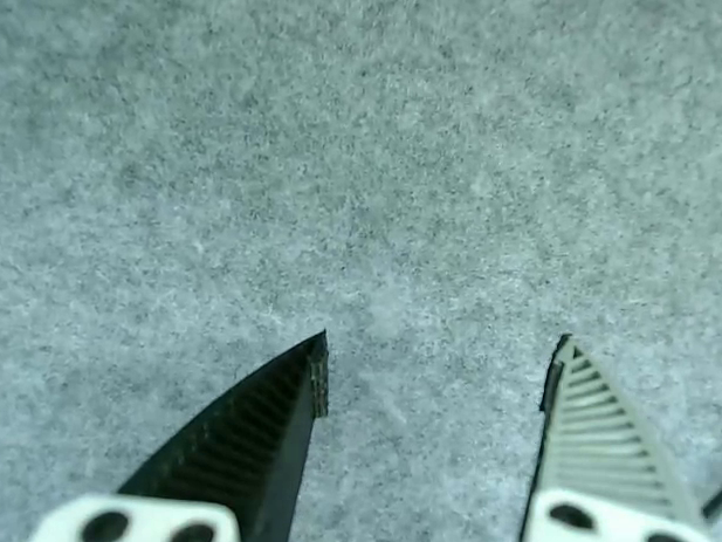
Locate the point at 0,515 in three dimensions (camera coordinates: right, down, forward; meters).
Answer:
(-0.108, 0.073, 0.156)

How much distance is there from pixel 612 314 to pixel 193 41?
0.470 ft

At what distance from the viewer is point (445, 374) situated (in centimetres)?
16.3

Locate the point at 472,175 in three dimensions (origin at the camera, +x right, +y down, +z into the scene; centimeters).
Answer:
(3.2, -2.8, 15.2)

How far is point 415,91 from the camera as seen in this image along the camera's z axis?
0.480 ft

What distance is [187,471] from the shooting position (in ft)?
0.28

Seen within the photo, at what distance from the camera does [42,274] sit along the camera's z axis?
14.4 centimetres

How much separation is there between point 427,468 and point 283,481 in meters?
0.08

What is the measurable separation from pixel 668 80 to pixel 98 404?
187 millimetres

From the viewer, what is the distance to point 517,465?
171mm

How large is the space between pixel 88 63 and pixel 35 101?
0.055 ft

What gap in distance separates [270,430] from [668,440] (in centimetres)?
14.1

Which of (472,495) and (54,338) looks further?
(472,495)

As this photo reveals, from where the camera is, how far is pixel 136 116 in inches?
5.48

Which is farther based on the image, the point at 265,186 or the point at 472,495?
the point at 472,495

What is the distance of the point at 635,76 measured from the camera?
5.90 inches

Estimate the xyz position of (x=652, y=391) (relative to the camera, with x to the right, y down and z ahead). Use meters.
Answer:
(0.093, 0.038, 0.169)

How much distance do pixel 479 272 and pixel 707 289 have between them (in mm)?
72

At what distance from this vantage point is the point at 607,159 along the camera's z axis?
0.506 feet

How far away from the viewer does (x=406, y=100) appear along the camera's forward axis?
0.15 metres

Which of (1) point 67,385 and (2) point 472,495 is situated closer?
(1) point 67,385
